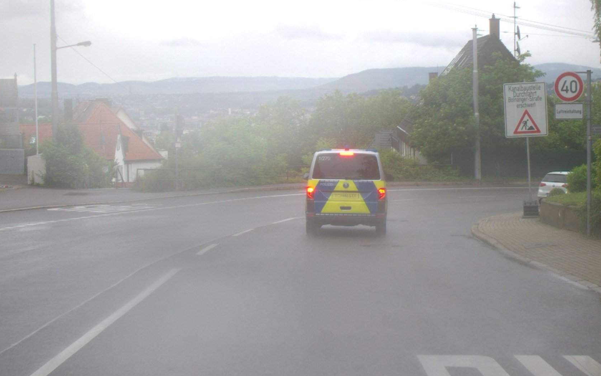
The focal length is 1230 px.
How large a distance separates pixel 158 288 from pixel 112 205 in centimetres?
2378

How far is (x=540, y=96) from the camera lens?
119 ft

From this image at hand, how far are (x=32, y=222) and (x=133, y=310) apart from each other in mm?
18156

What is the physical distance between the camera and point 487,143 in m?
68.8

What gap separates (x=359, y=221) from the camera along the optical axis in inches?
1063

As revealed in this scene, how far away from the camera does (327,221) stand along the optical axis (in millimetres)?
27097

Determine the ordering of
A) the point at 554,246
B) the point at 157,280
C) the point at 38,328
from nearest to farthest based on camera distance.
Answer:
the point at 38,328 → the point at 157,280 → the point at 554,246

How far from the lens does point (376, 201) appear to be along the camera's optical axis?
26.9 meters

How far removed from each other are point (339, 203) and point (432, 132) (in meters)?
43.0

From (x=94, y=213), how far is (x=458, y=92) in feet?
131

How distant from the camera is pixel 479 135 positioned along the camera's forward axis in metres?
68.4

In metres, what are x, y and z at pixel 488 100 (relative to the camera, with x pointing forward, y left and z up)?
(68.84, -10.56, 4.88)

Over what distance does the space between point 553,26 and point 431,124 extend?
45448 millimetres

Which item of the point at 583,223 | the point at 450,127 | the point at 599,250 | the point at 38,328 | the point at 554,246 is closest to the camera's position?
the point at 38,328

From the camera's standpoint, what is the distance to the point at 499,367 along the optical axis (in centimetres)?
922

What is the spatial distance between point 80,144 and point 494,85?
1075 inches

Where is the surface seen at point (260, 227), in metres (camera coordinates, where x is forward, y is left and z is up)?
(28.79, 0.95, -0.92)

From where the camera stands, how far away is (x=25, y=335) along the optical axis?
10.8 meters

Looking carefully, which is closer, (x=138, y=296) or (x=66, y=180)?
(x=138, y=296)

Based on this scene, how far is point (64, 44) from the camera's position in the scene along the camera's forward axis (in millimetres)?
54725

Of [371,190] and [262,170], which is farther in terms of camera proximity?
[262,170]

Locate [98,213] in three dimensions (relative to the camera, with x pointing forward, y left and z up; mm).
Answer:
(34170, 5612, -716)

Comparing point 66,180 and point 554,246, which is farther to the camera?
point 66,180
